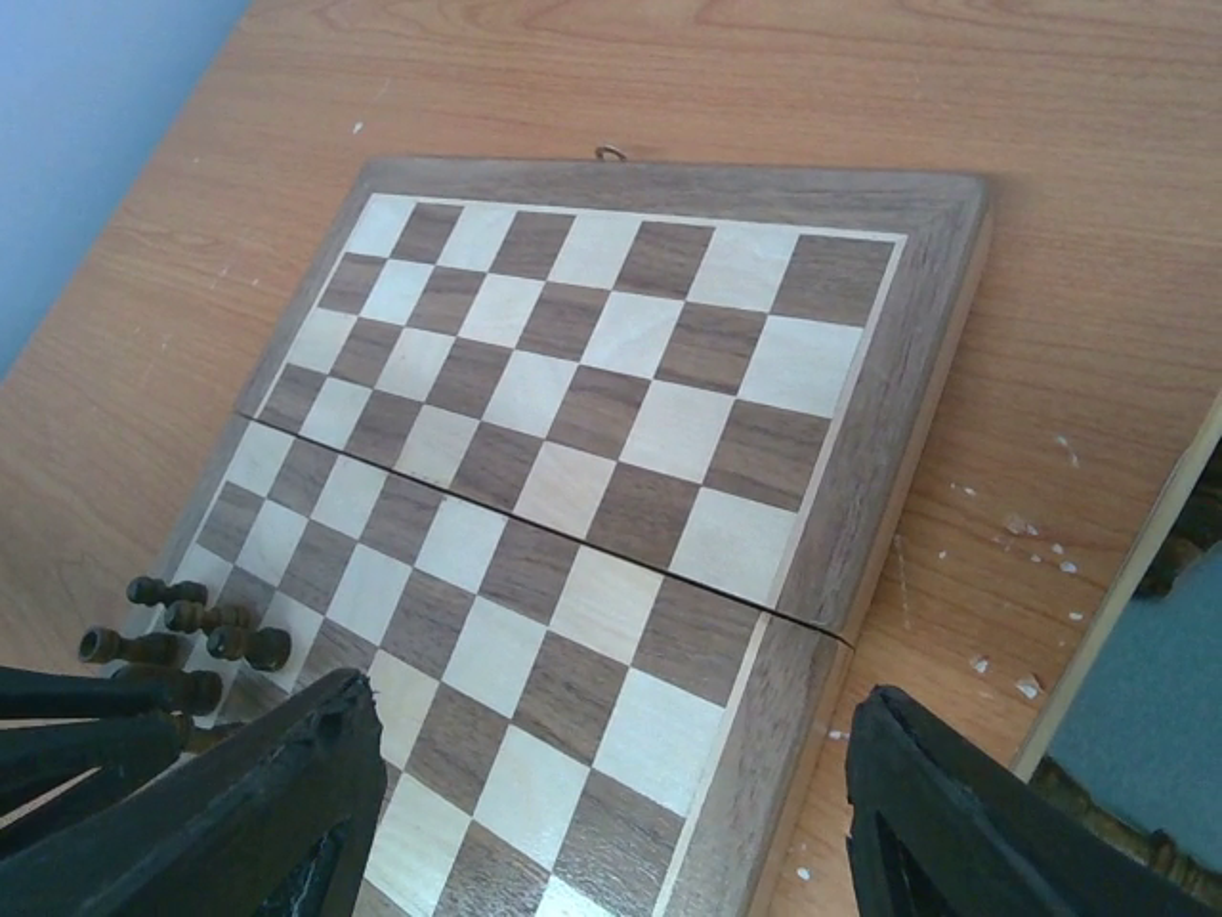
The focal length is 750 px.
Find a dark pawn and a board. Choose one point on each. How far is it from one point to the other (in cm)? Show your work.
Dark pawn: at (264, 648), depth ≈ 26.8 cm
Board: at (562, 467), depth ≈ 25.0 cm
Offset in the image plane ≈ 12.7 cm
Depth offset = 26.8 − 25.0 = 1.8 cm
Distance = √(offset in the image plane² + depth offset²) = √(12.7² + 1.8²) = 12.8 cm
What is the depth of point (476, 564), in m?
0.252
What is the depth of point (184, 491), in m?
0.382
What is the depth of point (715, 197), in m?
0.264
